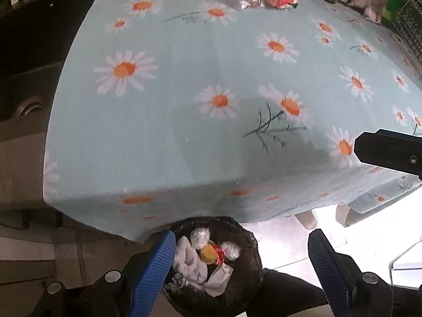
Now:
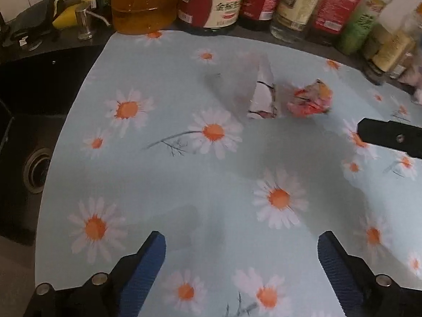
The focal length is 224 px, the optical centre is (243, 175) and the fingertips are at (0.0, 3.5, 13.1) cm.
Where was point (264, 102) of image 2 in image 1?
out of view
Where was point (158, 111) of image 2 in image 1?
[169, 4]
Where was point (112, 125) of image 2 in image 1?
[131, 13]
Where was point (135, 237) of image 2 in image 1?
[167, 68]
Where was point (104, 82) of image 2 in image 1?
out of view
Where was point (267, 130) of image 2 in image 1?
[255, 12]
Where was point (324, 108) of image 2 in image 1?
[293, 2]
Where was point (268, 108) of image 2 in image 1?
out of view
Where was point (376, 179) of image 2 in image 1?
[345, 51]
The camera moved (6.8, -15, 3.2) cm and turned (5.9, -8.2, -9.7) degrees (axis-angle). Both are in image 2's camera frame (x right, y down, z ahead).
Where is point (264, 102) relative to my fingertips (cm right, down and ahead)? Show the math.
Same point in image 1: out of view, so can't triangulate
Estimated depth ≈ 23.4 cm
Right of the camera ≈ 2.3 cm
Down from the camera ≈ -8.0 cm
Offset = (right, down, depth) − fingertips = (2.3, -8.0, 23.4) − (0.0, 3.5, 13.1) = (2.3, -11.5, 10.3) cm
Would the fingertips close on that exact spot? no
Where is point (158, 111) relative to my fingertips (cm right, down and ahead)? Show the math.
Same point in image 1: (169, 4)
Lens distortion: too large to triangulate
Estimated depth ≈ 23.1 cm
Right of the camera ≈ -9.5 cm
Down from the camera ≈ -7.1 cm
Offset = (right, down, depth) − fingertips = (-9.5, -7.1, 23.1) − (0.0, 3.5, 13.1) = (-9.5, -10.6, 10.0) cm
Would the fingertips close on that exact spot? no
